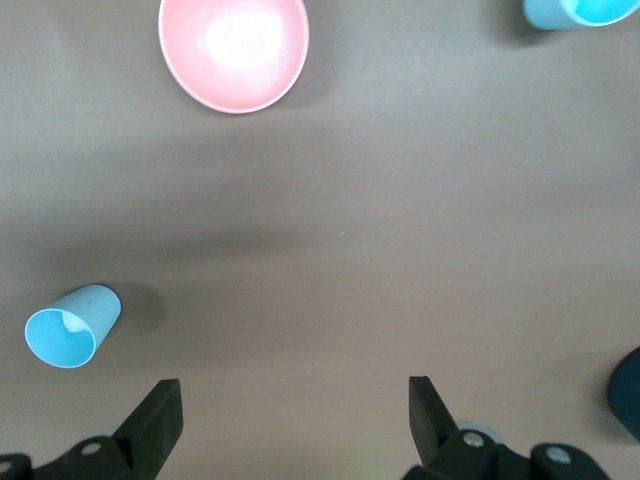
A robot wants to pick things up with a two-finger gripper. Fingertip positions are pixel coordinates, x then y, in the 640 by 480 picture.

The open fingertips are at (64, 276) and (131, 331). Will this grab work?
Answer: Yes

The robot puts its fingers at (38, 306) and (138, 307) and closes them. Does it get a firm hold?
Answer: No

